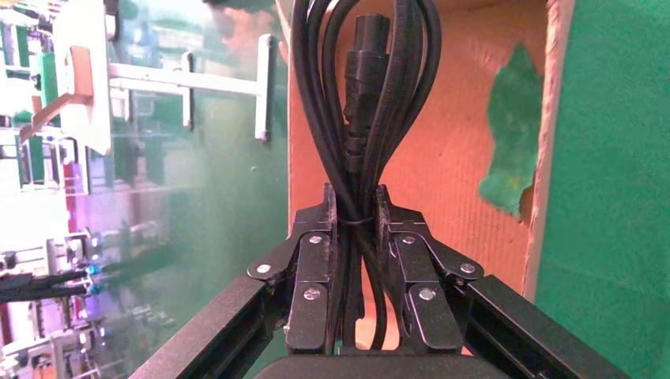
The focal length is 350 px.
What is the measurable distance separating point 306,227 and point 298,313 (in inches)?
1.78

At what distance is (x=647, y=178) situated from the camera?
0.177 metres

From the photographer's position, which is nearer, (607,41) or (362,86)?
(362,86)

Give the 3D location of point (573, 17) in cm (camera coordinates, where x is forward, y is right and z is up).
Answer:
(19.1, 13.3, 9.9)

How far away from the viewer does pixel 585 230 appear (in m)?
0.198

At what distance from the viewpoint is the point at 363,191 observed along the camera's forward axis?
14.4cm

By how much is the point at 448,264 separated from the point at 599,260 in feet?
0.468

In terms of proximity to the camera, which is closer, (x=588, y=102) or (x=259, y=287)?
(x=259, y=287)

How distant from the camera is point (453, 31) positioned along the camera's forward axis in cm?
24.2

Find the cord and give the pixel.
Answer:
[366, 95]

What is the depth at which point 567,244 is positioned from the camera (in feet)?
0.673

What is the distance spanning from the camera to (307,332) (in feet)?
0.270

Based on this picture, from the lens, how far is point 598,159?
0.624 feet

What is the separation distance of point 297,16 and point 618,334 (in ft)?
0.760

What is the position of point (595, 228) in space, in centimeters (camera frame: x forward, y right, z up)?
(19.4, 14.8, -2.0)

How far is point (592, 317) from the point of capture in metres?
0.196

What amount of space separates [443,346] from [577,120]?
180 mm
